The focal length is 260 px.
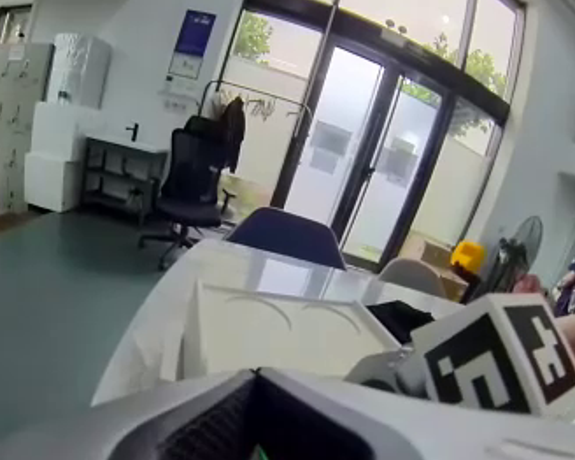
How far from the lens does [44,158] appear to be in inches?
67.37

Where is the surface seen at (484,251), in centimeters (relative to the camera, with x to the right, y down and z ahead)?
(249.0, 24.7, 301.0)

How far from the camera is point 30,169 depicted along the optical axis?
5.620 feet

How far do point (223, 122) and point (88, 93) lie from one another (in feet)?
4.395

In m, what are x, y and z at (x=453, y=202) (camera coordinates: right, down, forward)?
(2.119, -0.356, 3.181)

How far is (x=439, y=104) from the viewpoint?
286.8 cm

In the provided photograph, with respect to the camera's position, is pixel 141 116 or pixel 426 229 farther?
pixel 426 229

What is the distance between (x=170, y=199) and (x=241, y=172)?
97.9 centimetres

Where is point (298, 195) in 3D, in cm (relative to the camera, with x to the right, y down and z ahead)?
(13.1, -38.3, 296.2)

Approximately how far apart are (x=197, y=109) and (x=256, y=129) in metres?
0.632

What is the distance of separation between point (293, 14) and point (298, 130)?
1.246 meters

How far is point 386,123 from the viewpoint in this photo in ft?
9.354

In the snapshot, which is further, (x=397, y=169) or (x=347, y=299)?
(x=397, y=169)

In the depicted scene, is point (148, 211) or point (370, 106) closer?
point (148, 211)

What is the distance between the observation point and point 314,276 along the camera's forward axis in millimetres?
654

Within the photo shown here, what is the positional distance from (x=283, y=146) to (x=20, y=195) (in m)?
2.744

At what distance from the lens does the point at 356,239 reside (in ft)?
10.535

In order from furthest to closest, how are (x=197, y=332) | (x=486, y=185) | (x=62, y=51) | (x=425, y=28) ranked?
(x=486, y=185) > (x=425, y=28) > (x=62, y=51) > (x=197, y=332)

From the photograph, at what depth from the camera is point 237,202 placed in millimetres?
2810

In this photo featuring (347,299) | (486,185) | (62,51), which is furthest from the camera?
(486,185)

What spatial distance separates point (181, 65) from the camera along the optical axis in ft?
7.016

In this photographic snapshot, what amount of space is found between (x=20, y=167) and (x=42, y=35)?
1518mm

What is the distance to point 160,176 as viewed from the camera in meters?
2.194
